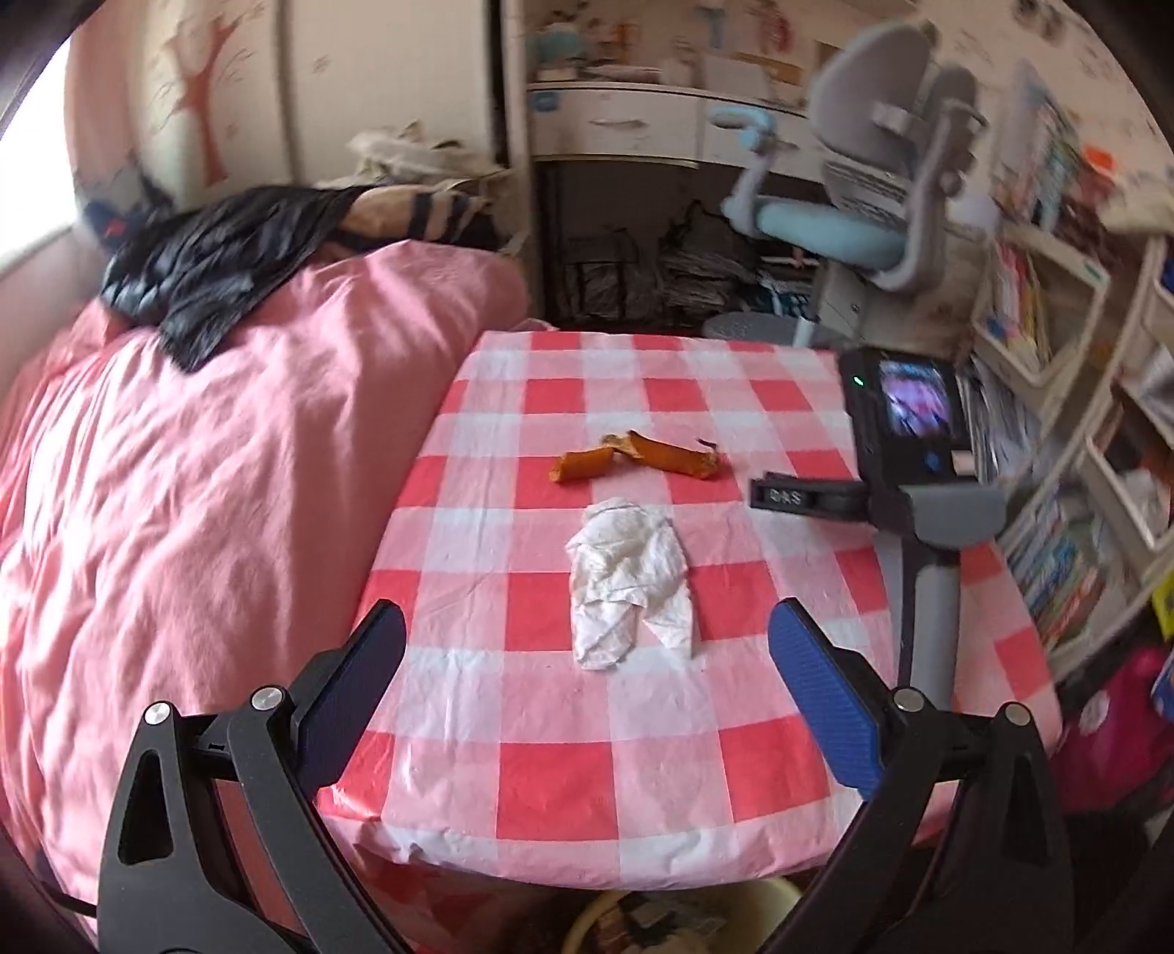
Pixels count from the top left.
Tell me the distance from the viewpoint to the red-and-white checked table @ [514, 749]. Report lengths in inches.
Around 7.7 in.

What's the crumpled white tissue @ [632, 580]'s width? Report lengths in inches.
The crumpled white tissue @ [632, 580]: about 2.9 in.

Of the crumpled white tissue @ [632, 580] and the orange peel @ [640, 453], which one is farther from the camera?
The orange peel is further away.

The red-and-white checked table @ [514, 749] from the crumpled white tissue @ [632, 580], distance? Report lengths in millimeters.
Just about 118 mm.

